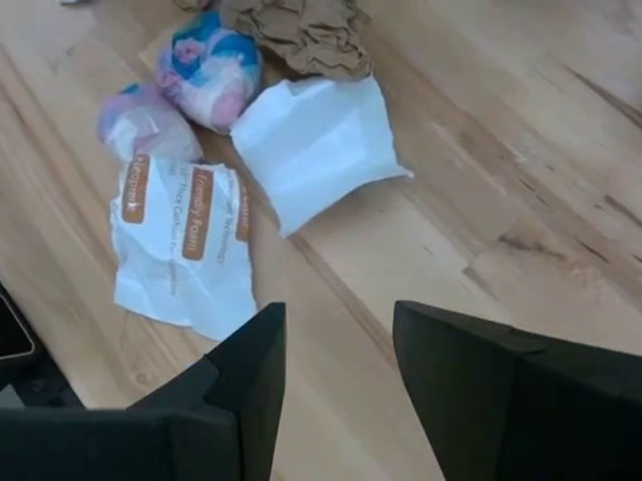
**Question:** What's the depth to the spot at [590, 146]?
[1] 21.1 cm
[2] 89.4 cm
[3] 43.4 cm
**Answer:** [1]

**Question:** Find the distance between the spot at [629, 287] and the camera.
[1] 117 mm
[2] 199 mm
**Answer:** [2]

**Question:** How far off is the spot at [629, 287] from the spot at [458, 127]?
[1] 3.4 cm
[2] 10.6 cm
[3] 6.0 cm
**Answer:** [2]

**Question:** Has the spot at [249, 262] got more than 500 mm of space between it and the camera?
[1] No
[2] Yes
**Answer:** [1]

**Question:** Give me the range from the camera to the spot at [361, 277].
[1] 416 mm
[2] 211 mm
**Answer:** [2]

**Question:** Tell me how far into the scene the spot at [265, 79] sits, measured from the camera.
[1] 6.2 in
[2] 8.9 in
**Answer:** [2]

